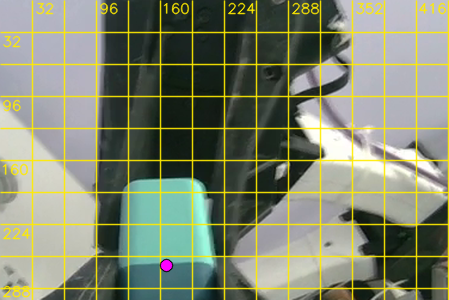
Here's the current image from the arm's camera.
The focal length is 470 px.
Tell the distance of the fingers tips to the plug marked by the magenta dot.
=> 25mm
